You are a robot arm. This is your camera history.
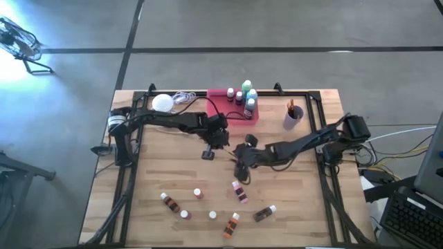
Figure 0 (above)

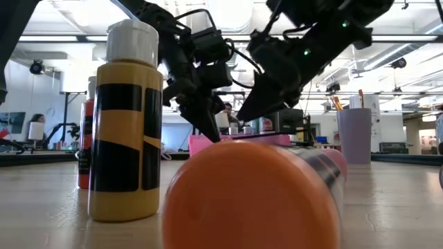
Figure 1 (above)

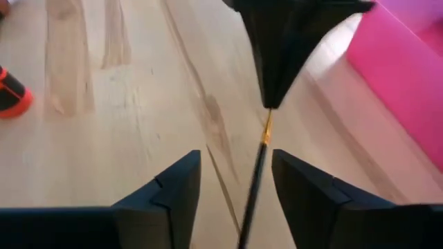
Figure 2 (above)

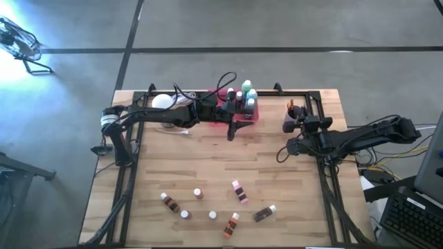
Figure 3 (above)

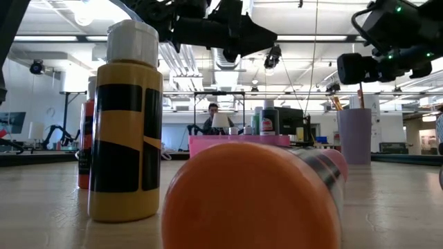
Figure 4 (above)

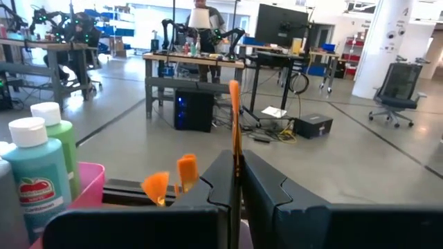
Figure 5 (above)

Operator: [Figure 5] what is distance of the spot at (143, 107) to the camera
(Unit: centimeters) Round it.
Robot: approx. 336 centimeters
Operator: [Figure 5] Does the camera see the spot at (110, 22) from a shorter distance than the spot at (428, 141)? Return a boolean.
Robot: false
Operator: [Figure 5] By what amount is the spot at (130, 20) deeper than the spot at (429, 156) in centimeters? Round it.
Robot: approx. 227 centimeters
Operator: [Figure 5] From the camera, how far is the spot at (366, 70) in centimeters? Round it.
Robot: approx. 509 centimeters
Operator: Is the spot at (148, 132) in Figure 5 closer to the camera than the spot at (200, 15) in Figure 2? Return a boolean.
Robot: false
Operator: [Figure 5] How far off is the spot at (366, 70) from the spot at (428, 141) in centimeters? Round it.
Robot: approx. 251 centimeters
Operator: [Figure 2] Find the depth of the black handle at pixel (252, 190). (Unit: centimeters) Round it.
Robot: approx. 18 centimeters
